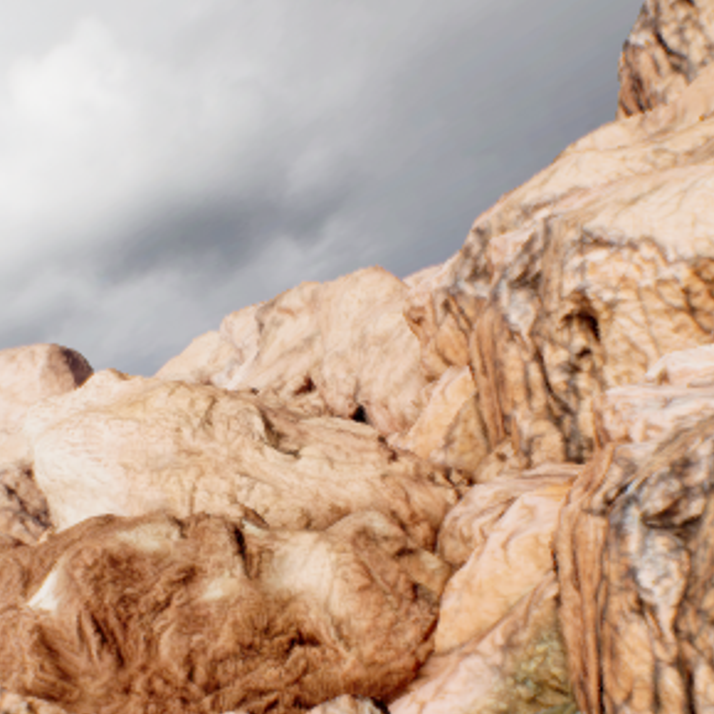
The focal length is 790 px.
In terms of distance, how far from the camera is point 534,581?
31035 millimetres

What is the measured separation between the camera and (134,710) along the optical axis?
26.9 metres

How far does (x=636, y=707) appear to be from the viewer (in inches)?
797

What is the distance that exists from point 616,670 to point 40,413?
36.5 m

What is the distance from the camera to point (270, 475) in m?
38.4

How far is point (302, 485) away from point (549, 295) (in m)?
16.6

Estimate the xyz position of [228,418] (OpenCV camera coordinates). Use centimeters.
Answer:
(-667, 329, 3951)

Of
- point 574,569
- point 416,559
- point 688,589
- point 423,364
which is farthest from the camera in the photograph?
point 423,364

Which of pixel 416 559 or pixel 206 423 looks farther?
pixel 206 423

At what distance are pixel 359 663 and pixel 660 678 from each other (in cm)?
1368

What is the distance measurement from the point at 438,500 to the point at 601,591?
18171 millimetres

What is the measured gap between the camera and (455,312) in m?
64.5

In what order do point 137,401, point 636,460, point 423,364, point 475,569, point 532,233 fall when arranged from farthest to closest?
point 423,364, point 532,233, point 137,401, point 475,569, point 636,460

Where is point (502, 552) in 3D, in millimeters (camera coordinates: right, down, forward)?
(5743, 8094, 32442)

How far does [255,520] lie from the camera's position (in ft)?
118

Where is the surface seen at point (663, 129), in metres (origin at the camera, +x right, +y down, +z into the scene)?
(22.08, -16.26, 64.84)

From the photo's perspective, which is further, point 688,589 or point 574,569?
point 574,569

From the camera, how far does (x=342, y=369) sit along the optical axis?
79.7 m

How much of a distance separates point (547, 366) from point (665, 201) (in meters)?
9.42

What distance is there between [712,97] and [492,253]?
18.5 m

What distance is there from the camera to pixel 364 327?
7973cm

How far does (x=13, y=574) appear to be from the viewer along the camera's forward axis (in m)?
29.9

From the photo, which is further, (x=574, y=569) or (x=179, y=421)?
(x=179, y=421)
